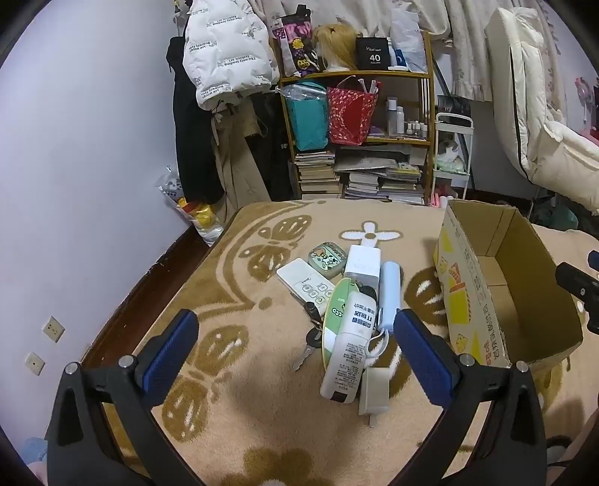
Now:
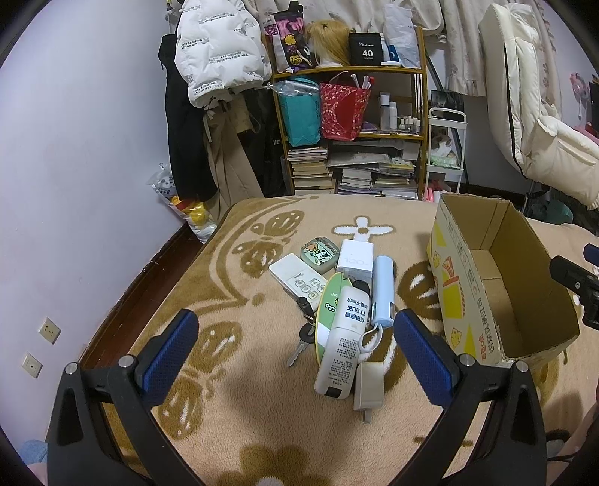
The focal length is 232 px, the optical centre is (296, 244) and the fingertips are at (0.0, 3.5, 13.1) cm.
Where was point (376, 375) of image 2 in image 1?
[381, 380]
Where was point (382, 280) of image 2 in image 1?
[388, 286]
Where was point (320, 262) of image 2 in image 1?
[328, 267]
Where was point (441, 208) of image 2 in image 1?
[449, 214]
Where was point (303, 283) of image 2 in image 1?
[310, 288]
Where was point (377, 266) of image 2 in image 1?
[384, 272]
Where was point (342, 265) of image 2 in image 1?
[349, 270]
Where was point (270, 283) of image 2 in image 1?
[277, 287]
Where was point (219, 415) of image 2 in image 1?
[224, 418]
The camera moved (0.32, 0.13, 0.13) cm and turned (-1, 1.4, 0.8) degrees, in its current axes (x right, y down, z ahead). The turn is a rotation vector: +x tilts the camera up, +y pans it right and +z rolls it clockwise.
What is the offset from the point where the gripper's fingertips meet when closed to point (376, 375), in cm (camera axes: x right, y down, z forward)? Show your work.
Match in image 1: (381, 380)
Lens distortion: too large to triangulate
Depth ≈ 19.5 cm
Right of the camera ≈ 7.9 cm
Down from the camera ≈ 13.1 cm
From the fingertips = (right, down, depth) - fingertips = (7.9, 13.1, 19.5) - (0.0, 3.5, 13.1) = (7.9, 9.6, 6.4) cm
Is that point where the fingertips would close? no
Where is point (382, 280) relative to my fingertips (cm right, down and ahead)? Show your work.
Match in image 1: (388, 286)
Lens distortion: small
Corrected for the turn = (388, 286) rotated by (1, -1.4, -0.8) degrees = (382, 280)
Disparity in x = 382 - 382 = 0 px, too small to triangulate
Depth ≈ 30.1 cm
Right of the camera ≈ 11.7 cm
Down from the camera ≈ 5.0 cm
From the fingertips = (right, down, depth) - fingertips = (11.7, 5.0, 30.1) - (0.0, 3.5, 13.1) = (11.7, 1.5, 17.0) cm
Is that point where the fingertips would close? no
